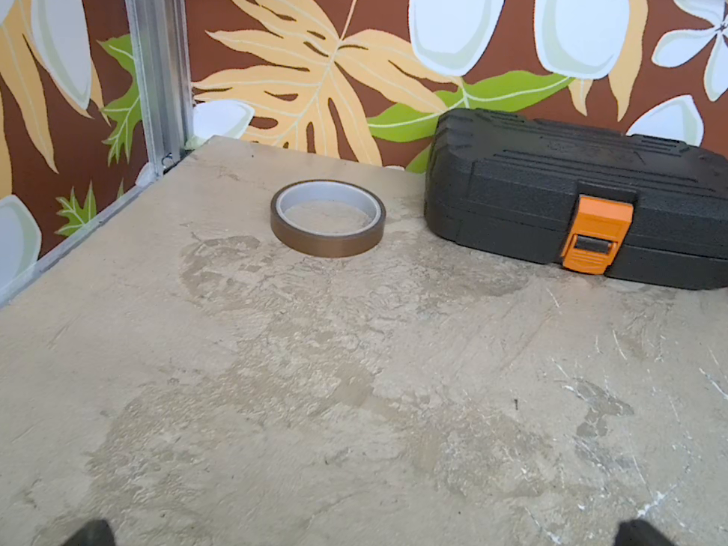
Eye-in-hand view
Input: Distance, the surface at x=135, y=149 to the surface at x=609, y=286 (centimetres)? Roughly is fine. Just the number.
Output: 45
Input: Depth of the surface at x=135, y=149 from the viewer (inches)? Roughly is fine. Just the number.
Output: 20
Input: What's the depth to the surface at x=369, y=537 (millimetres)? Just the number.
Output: 213
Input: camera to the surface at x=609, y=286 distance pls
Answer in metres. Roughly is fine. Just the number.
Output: 0.38
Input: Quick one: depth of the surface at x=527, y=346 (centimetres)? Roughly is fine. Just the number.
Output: 32
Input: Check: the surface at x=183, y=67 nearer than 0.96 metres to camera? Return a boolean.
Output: true
